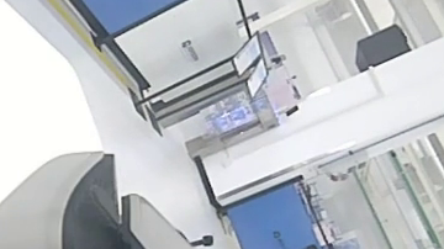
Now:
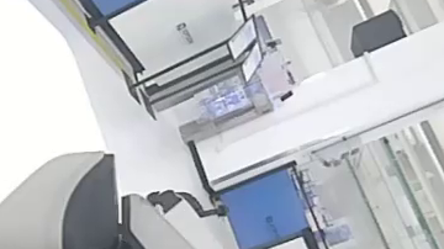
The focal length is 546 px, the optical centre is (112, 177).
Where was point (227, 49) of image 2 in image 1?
[232, 66]
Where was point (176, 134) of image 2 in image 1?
[182, 150]
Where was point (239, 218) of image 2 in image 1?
[247, 234]
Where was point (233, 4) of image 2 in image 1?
[237, 20]
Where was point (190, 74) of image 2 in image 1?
[195, 90]
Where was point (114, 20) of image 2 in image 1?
[119, 38]
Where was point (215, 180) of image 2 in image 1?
[222, 195]
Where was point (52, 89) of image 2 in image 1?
[54, 111]
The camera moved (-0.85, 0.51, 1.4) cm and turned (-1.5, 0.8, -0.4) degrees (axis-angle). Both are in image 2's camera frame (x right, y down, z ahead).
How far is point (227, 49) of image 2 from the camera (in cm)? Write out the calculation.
In image 1: (232, 66)
Lens distortion: small
Without the rotation = (232, 66) rotated by (1.5, -0.8, 0.4) degrees = (226, 52)
Parallax in y = 52 - 49 = 3 px, too small to triangulate
Estimated depth ≈ 312.9 cm
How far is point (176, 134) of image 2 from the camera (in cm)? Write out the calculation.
In image 1: (182, 150)
Lens distortion: small
Without the rotation = (182, 150) rotated by (1.5, -0.8, 0.4) degrees = (175, 136)
Parallax in y = 136 - 134 = 2 px, too small to triangulate
Estimated depth ≈ 368.2 cm
